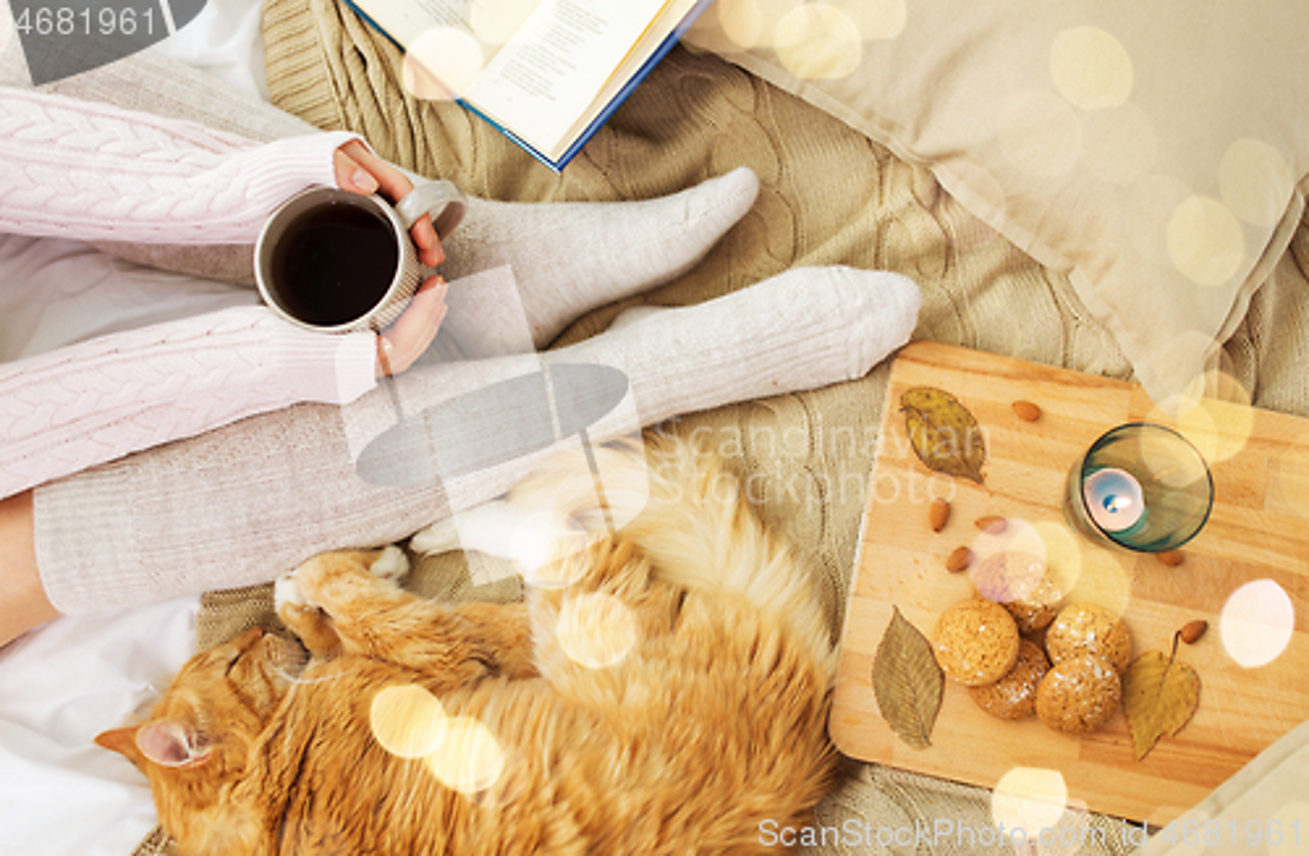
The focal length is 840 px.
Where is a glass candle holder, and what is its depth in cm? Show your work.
Pixel: (1140, 490)
Edges: (1064, 493), (1213, 488)
Size in the image = √((1213 - 1064)² + (493 - 488)²) = 149 px
Real size ≈ 8.5 cm
Distance from the camera = focal length · real size / size in the image = 840 · 8.5 / 149 = 47.9 cm
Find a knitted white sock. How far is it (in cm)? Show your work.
Pixel: (328, 496)
Edges: (45, 558), (917, 291)
Size in the image = √((917 - 45)² + (558 - 291)²) = 912 px
Real size ≈ 57.3 cm
Distance from the camera = focal length · real size / size in the image = 840 · 57.3 / 912 = 52.8 cm
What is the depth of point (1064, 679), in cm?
46.2
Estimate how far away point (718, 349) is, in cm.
55.3
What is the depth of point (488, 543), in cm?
54.2
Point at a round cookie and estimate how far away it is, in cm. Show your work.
Pixel: (977, 642)
Edges: (969, 600), (983, 684)
Size in the image = √((983 - 969)² + (684 - 600)²) = 85 px
Real size ≈ 4.7 cm
Distance from the camera = focal length · real size / size in the image = 840 · 4.7 / 85 = 46.4 cm
